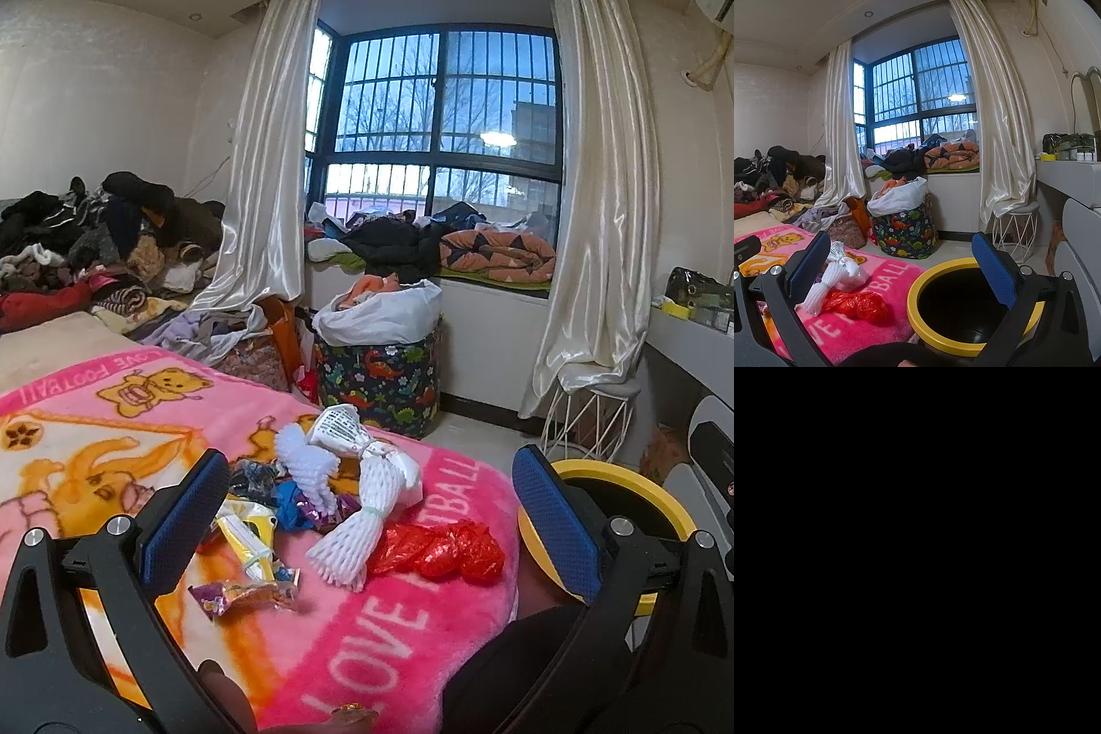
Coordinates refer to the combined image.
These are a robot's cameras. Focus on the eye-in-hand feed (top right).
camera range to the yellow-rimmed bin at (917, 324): 8.0 in
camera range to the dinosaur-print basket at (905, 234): 49.5 in
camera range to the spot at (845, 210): 60.9 in
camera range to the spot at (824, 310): 9.2 in
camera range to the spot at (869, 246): 62.3 in
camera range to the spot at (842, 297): 10.0 in
